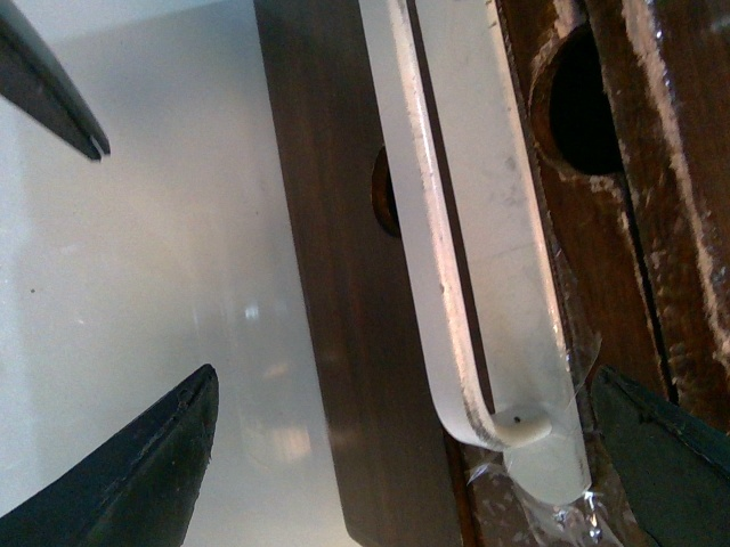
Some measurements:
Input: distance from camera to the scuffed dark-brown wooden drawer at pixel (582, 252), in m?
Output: 0.119 m
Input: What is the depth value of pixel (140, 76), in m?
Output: 0.251 m
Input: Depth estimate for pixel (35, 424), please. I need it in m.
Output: 0.203 m
